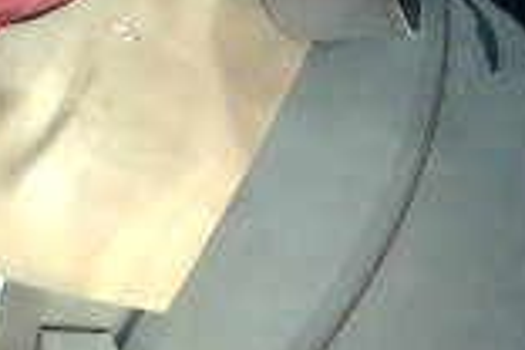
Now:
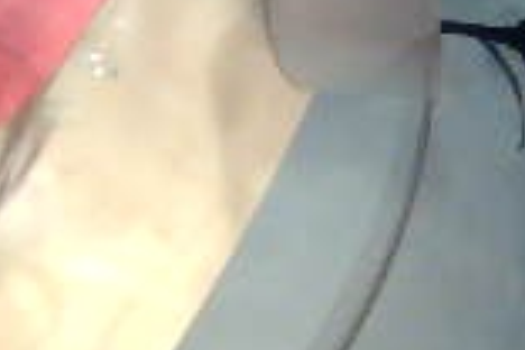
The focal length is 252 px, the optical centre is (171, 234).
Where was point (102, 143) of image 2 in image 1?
[132, 83]
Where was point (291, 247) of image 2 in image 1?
[313, 196]
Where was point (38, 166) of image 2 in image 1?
[85, 102]
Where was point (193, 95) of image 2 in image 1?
[198, 48]
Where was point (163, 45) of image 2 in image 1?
[171, 13]
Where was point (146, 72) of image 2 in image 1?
[160, 33]
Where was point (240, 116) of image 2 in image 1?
[241, 62]
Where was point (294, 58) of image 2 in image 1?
[284, 14]
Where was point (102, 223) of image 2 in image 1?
[134, 142]
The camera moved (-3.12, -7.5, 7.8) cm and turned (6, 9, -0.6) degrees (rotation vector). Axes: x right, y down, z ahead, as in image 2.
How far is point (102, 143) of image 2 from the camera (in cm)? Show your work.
Same point in image 1: (132, 83)
Lens distortion: too large to triangulate
Depth: about 20.2 cm
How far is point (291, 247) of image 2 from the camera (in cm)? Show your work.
Same point in image 1: (313, 196)
Lens distortion: too large to triangulate
Depth: about 71.1 cm
